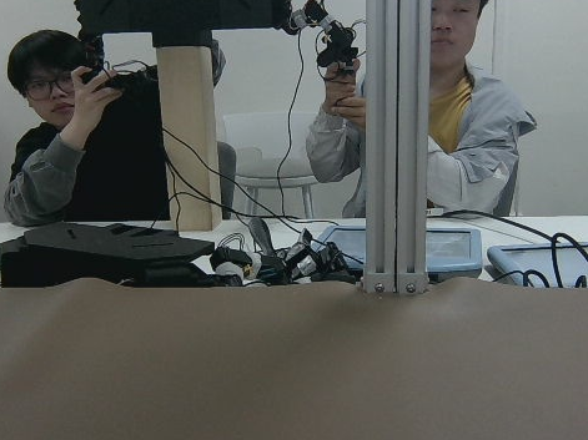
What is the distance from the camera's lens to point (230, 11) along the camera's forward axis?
1.199 meters

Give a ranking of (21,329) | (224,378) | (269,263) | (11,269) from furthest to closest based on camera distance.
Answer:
(269,263), (11,269), (21,329), (224,378)

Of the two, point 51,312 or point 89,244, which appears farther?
point 89,244

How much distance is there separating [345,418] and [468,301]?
242 mm

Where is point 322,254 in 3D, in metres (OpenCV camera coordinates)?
(0.045, 0.055, 0.914)

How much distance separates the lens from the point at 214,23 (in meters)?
1.206

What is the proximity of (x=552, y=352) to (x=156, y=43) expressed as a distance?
101.9cm

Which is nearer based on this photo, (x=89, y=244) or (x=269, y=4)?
(x=89, y=244)

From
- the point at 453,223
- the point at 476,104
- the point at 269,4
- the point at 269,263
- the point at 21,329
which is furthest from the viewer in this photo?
the point at 476,104

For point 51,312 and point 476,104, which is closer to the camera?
point 51,312

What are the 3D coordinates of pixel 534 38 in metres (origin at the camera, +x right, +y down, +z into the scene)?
(0.976, -0.739, 2.302)

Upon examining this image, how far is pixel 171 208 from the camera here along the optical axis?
1285 mm

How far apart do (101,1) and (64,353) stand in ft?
2.948

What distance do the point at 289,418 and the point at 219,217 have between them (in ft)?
3.102

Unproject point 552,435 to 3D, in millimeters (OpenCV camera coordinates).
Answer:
(171, 143, 381)

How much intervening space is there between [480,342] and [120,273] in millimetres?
426

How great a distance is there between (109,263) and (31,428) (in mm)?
314

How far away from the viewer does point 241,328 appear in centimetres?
55.8

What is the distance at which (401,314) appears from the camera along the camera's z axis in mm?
571

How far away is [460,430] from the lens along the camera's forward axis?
39.2 cm

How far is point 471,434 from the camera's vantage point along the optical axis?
0.387 m

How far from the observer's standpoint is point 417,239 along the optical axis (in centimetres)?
60.5

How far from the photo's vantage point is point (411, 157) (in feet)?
1.927
